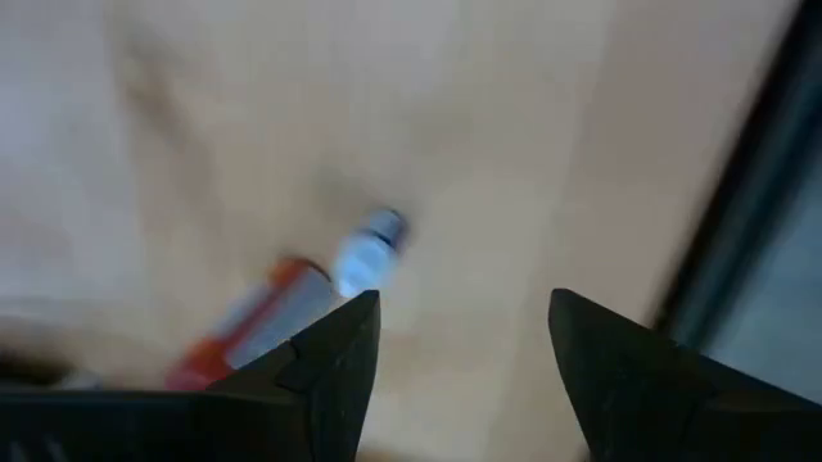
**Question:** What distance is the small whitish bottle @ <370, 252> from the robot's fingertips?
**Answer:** 5.2 cm from the fingertips.

